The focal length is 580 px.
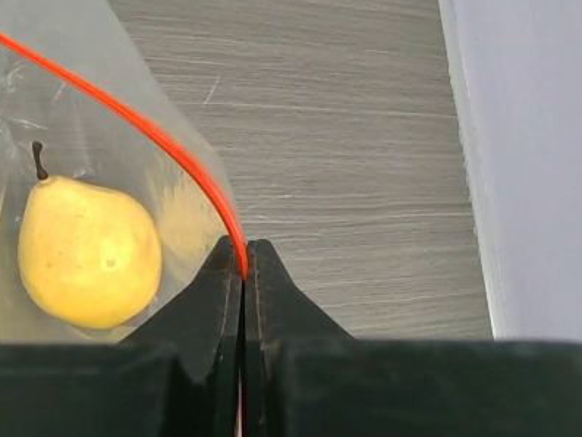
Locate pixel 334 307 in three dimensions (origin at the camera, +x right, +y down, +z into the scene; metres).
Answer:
(0.032, 0.066, 0.438)

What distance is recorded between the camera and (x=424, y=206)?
493mm

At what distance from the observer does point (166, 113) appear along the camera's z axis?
400 millimetres

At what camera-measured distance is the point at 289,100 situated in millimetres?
451

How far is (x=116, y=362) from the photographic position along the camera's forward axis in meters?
0.034

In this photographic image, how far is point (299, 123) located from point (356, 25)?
0.115 m

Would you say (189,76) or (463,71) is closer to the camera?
(189,76)

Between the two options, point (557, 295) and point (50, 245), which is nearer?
point (50, 245)

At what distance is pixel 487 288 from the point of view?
50.9 cm

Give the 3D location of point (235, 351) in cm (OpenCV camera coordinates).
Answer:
(-0.8, 2.0, 8.7)

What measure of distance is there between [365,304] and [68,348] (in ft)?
1.397

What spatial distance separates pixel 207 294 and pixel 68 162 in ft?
0.951

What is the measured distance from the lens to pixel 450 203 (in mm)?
507

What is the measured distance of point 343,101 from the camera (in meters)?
0.475

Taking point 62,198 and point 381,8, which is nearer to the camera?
point 62,198

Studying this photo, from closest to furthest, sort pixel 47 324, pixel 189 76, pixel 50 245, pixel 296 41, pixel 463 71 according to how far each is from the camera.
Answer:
pixel 50 245
pixel 47 324
pixel 189 76
pixel 296 41
pixel 463 71

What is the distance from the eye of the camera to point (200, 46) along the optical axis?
16.70 inches

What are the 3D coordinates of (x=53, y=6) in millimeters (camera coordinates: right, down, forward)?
(-164, -147, 379)

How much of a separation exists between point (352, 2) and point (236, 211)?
0.224m

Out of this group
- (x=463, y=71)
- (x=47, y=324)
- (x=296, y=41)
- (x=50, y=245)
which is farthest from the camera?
(x=463, y=71)

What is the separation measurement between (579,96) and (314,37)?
227 mm

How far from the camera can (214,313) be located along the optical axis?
9.4 cm
